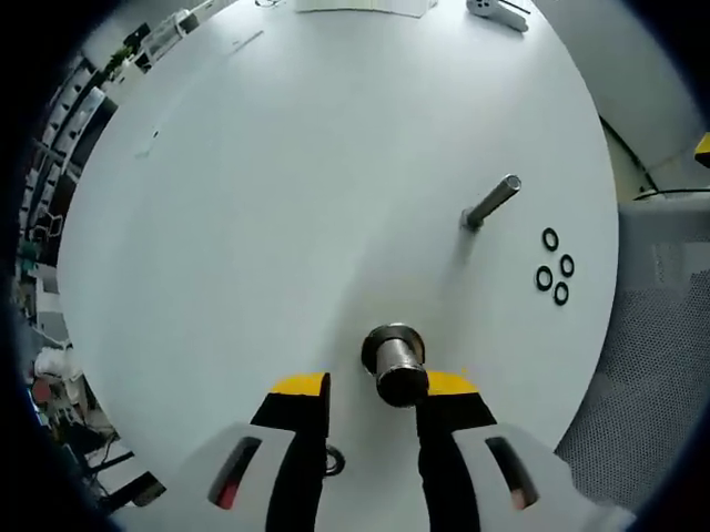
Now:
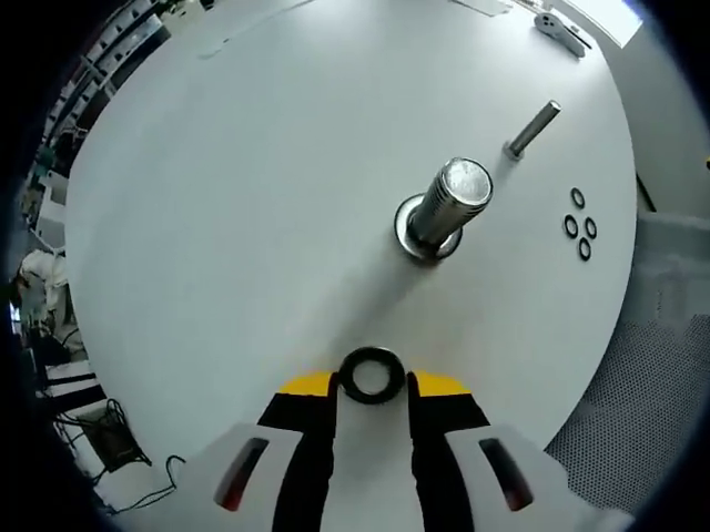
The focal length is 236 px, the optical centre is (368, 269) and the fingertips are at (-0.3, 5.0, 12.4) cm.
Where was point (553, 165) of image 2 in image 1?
[518, 214]
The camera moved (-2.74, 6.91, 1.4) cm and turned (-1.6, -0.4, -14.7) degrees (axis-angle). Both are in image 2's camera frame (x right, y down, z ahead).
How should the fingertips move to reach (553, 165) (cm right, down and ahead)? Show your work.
Match in image 1: (518, 214)
Lens distortion: too large to triangulate
Depth by eye ≈ 13.8 cm
Right of the camera ≈ 15.5 cm
Down from the camera ≈ -8.7 cm
From the fingertips = (right, down, depth) - fingertips = (15.5, -8.7, 13.8) - (-0.3, 5.0, 12.4) = (15.8, -13.7, 1.4) cm
Is that point where the fingertips would close? no
